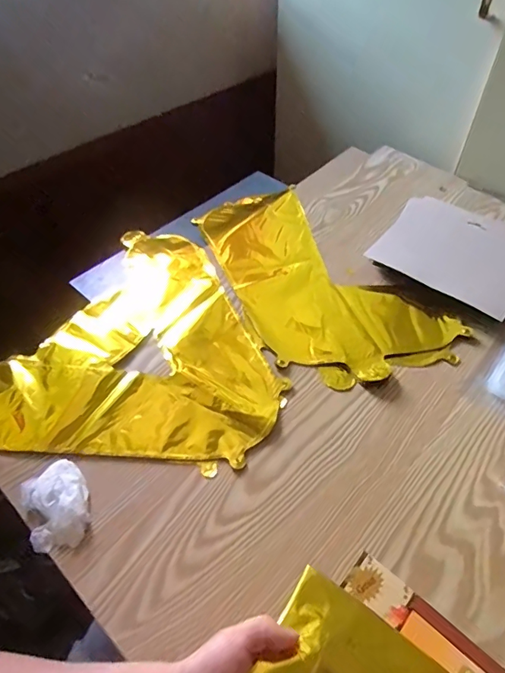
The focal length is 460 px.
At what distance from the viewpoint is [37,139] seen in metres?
0.979

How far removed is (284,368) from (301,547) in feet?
0.655

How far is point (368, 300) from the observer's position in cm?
62.0

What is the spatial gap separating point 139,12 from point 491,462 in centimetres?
107.5

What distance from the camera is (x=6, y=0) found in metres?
0.736

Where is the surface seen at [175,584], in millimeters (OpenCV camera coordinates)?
(-67, 216, 400)

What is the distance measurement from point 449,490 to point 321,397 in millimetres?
158

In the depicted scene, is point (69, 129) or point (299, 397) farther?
point (69, 129)

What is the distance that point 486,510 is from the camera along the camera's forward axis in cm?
43.9

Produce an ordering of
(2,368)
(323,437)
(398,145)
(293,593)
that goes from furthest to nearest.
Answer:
(398,145) > (2,368) > (323,437) > (293,593)

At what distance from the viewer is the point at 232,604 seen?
0.392 meters

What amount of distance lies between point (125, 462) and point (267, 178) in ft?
1.953

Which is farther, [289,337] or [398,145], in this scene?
[398,145]

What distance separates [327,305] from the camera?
0.614 metres

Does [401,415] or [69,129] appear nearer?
[401,415]

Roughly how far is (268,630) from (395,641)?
4.41 inches

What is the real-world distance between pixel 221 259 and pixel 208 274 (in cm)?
4.5

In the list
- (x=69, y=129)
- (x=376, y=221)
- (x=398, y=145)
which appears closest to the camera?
(x=376, y=221)

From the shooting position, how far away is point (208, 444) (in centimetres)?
48.2

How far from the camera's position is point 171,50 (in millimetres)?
1098

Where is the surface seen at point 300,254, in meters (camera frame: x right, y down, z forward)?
(0.072, -0.123, 0.691)

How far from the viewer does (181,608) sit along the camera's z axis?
15.30 inches

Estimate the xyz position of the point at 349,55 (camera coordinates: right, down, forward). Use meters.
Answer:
(0.226, -0.654, 1.073)
